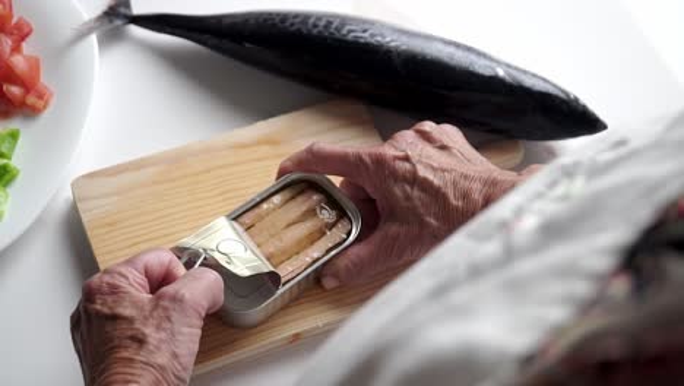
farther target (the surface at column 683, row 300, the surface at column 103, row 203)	the surface at column 103, row 203
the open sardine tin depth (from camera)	922 mm
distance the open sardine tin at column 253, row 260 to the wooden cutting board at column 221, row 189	106 mm
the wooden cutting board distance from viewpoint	1011 mm
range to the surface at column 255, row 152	1030 mm
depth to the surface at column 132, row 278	887 mm
